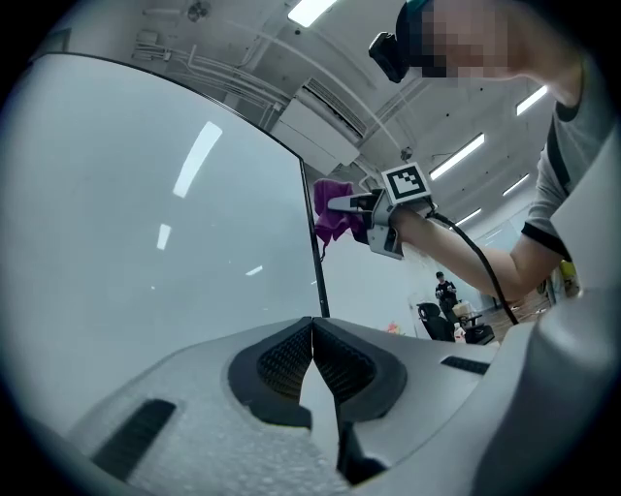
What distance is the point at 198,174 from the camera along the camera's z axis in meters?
0.181

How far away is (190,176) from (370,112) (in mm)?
1920

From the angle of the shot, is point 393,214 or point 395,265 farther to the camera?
point 395,265

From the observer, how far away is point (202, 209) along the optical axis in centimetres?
17.1

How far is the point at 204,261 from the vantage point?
150 mm

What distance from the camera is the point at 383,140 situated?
6.712 feet

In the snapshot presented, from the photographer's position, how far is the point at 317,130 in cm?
132.0

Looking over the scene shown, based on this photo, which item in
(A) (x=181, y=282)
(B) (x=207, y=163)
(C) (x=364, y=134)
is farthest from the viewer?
(C) (x=364, y=134)

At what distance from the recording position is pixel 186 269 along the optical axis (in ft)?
0.432

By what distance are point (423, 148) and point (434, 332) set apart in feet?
10.056

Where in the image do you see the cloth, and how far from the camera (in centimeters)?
(332, 223), 30.9 centimeters

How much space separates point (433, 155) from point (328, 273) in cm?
327.2

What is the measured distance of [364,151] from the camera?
2238 mm

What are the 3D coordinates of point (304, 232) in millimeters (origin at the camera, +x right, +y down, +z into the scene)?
(-10, -26, 305)

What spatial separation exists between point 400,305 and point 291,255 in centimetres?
223.8

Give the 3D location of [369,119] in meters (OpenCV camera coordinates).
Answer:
(0.872, -1.813, 1.664)

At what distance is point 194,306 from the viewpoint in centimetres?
12.3

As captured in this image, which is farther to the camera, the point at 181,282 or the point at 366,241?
the point at 366,241
